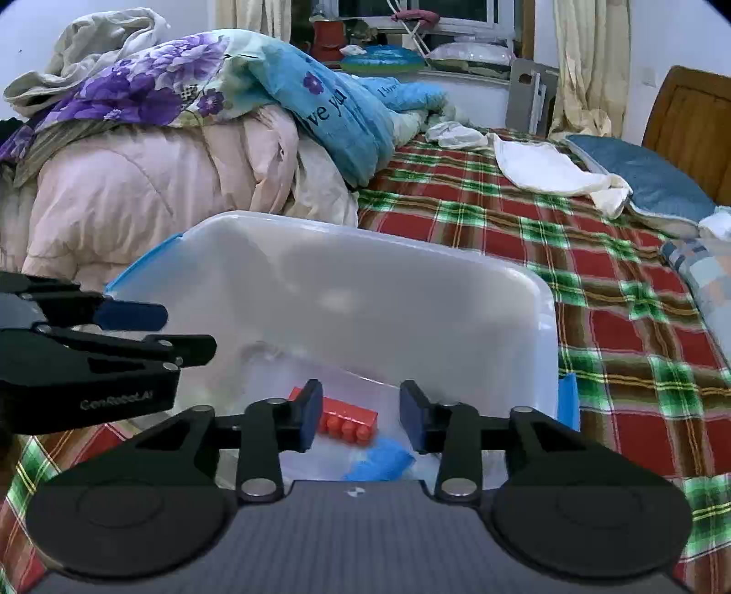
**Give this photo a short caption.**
Gripper over a bin on a bed

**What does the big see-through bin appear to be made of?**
Translucent plastic

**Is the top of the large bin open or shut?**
Open

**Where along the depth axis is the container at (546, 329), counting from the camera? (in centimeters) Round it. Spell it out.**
Sixteen centimetres.

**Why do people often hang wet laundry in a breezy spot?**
Moving air carries moisture away, so the laundry dries faster.

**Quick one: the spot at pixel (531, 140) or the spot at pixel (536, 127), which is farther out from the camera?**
The spot at pixel (536, 127).

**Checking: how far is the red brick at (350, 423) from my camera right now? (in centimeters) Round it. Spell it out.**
Twenty-five centimetres.

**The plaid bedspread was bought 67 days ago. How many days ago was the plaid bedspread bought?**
The plaid bedspread was bought 67 days ago.

